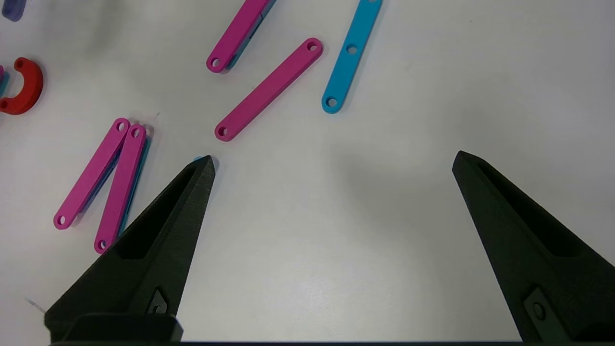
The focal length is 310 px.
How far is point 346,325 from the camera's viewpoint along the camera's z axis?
24.6cm

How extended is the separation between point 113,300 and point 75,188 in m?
0.313

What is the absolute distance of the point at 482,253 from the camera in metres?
0.233

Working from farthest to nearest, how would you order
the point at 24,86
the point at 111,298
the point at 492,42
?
1. the point at 24,86
2. the point at 492,42
3. the point at 111,298

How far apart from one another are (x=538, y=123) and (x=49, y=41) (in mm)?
514

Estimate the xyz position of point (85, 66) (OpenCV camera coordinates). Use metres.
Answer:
(-0.251, -0.124, 0.348)

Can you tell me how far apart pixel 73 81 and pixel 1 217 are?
6.67 inches

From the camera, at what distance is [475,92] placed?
0.251 meters

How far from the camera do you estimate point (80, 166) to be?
329 millimetres

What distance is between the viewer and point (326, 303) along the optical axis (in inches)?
9.93

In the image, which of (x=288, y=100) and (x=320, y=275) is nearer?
(x=320, y=275)

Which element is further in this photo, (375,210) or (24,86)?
(24,86)

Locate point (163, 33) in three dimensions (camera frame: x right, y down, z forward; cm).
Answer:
(-15.6, -15.3, 32.9)

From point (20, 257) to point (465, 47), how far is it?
484mm

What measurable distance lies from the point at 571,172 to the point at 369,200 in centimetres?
14.8

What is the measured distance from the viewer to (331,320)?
9.82 inches

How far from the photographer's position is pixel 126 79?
332 millimetres

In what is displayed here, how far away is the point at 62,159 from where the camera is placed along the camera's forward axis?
0.336 meters

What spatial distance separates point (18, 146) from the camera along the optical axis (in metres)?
0.354

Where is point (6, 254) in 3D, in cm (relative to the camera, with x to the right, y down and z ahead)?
(-32.8, 8.3, 33.6)

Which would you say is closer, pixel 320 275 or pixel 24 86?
pixel 320 275

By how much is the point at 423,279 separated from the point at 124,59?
36.8cm

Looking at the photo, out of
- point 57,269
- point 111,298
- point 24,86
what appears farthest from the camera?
point 24,86
